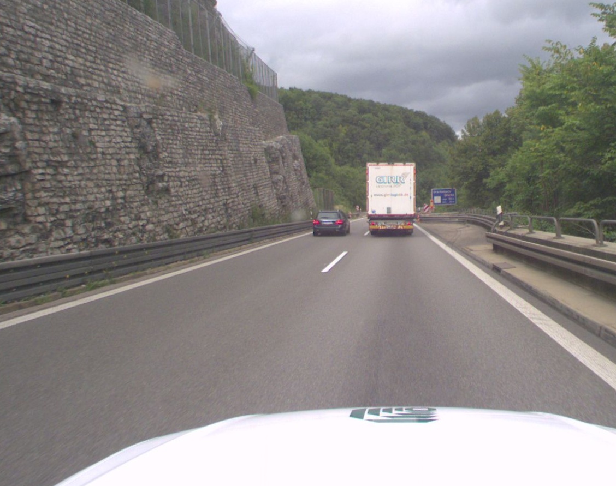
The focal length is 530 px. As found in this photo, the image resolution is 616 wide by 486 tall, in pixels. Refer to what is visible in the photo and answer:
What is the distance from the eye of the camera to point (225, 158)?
24564mm

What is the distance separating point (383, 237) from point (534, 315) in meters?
20.2

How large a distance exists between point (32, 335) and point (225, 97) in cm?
2446

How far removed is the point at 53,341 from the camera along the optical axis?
6929 millimetres

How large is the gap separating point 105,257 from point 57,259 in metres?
1.58

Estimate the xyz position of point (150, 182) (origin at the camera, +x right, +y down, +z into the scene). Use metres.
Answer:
(-4.56, -1.84, 16.76)

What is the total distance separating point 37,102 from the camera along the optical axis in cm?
1197

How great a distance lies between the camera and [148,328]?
7.33 meters

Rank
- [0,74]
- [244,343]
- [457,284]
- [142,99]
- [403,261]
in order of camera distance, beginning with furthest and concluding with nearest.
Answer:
[142,99] → [403,261] → [0,74] → [457,284] → [244,343]

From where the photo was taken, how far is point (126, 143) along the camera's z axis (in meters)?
15.4

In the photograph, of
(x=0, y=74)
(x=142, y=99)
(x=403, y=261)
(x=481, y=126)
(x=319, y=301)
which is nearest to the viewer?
(x=319, y=301)

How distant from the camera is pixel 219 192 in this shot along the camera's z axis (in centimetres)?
2260

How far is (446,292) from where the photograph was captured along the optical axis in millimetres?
9267

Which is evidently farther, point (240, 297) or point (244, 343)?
point (240, 297)

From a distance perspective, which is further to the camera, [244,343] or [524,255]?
[524,255]

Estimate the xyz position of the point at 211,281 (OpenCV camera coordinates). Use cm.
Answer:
(-194, 78, 1182)

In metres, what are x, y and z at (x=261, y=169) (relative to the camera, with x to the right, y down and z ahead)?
(-2.54, -4.36, 32.07)

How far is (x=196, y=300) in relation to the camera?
9473 mm

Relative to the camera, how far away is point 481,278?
35.6ft

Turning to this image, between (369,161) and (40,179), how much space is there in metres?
17.6

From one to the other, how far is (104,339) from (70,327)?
3.29 feet

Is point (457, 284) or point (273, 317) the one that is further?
point (457, 284)

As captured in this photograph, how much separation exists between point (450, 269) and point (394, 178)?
14372mm
